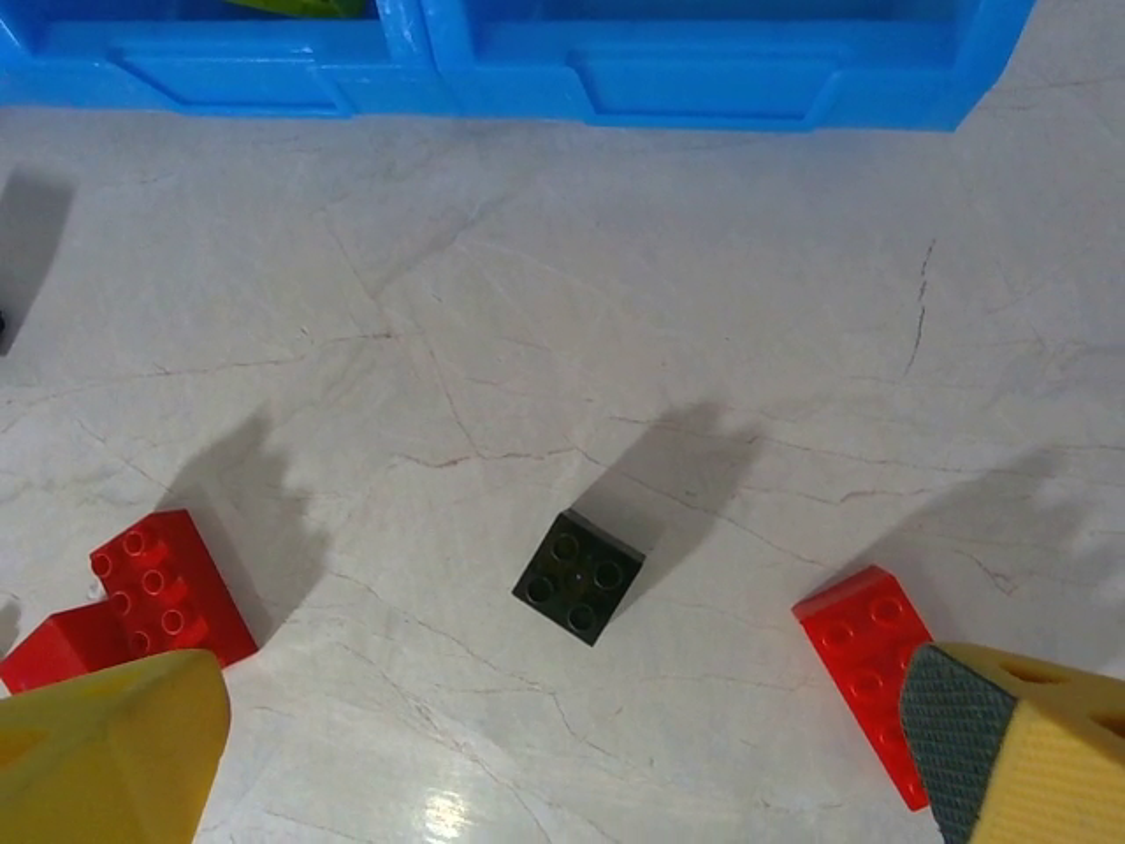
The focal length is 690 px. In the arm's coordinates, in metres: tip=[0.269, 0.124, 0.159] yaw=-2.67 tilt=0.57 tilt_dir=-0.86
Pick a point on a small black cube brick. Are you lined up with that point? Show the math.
Small black cube brick: at (580, 572)
Going straight down, the gripper lands at: (626, 569)
Offset right in the image ≈ -0.014 m
Offset up in the image ≈ -0.001 m
Image right, in the arm's axes = (cos(yaw), sin(yaw)) = (cos(-2.67), sin(-2.67)) = (-0.891, -0.454)
Image up, in the arm's axes = (-sin(yaw), cos(yaw)) = (0.454, -0.891)
Move = offset right × image right + offset up × image up = -0.014 × (-0.891, -0.454) + (-0.001) × (0.454, -0.891) = (0.012, 0.007) m
New position = tip + move = (0.269, 0.124) + (0.012, 0.007) = (0.281, 0.131) m
Distance to move = √(0.012² + 0.007²) = 0.014 m
Lined up (within 0.02 m)? 0.014 < 0.02, so yes
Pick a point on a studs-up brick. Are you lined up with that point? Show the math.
Studs-up brick: at (169, 598)
Going straight down, the gripper lands at: (626, 569)
Offset right in the image ≈ -0.166 m
Offset up in the image ≈ -0.012 m
Image right, in the arm's axes = (cos(yaw), sin(yaw)) = (cos(-2.67), sin(-2.67)) = (-0.891, -0.454)
Image up, in the arm's axes = (-sin(yaw), cos(yaw)) = (0.454, -0.891)
Move = offset right × image right + offset up × image up = -0.166 × (-0.891, -0.454) + (-0.012) × (0.454, -0.891) = (0.142, 0.086) m
New position = tip + move = (0.269, 0.124) + (0.142, 0.086) = (0.411, 0.210) m
Distance to move = √(0.142² + 0.086²) = 0.166 m
Lined up (within 0.02 m)? 0.166 ≥ 0.02, so no
